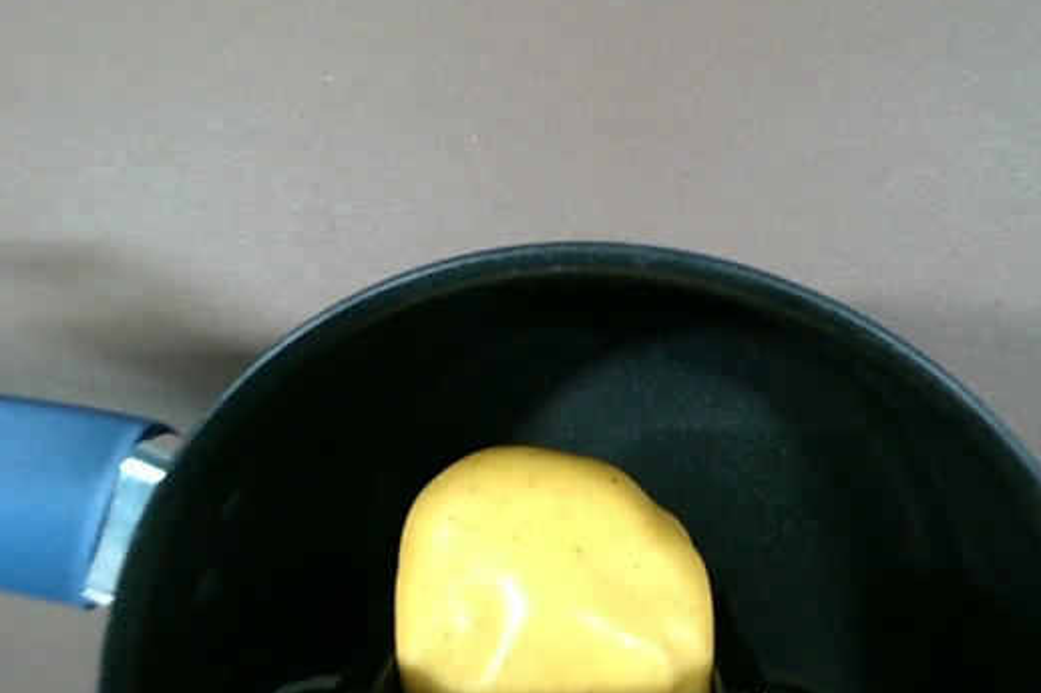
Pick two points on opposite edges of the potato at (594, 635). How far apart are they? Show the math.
Physical size: about 5.4 cm
Opposite edges: (394, 635), (714, 635)
Size in pixels = 714 - 394 = 320 px
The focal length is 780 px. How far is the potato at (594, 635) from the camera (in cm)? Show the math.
Depth = focal length * physical size / size in pixels = 780 * 5.4 / 320 = 13.2 cm
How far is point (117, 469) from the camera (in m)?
0.14
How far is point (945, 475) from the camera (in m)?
0.16
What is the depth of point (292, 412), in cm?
14.3
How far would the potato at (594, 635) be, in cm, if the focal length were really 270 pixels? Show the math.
Depth = focal length * physical size / size in pixels = 270 * 5.4 / 320 = 4.6 cm
